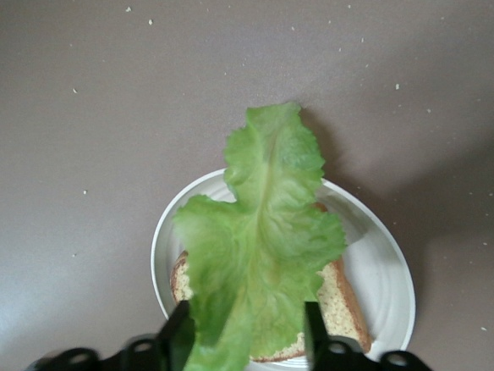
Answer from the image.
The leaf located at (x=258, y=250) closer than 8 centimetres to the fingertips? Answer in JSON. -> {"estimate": true}
